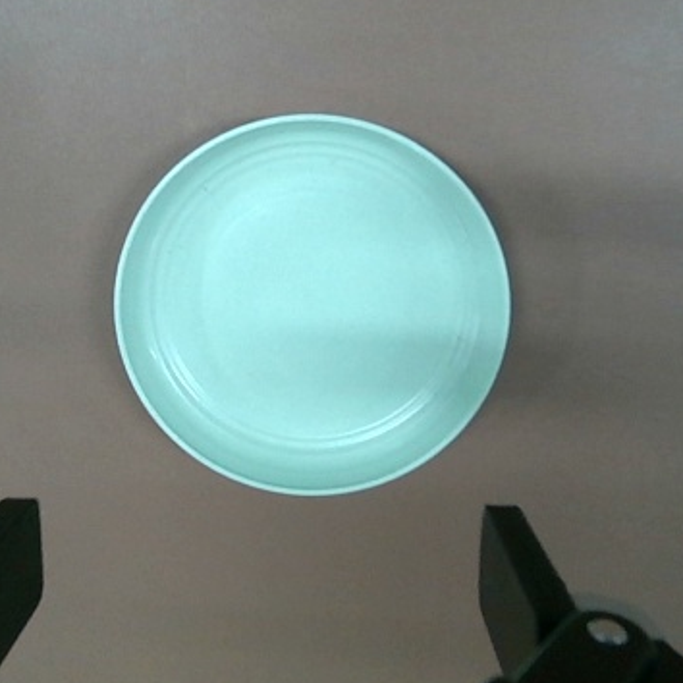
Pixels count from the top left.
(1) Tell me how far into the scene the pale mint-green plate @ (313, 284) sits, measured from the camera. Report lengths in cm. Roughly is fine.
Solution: Approximately 39 cm.
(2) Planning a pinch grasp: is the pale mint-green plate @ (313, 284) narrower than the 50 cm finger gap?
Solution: Yes.
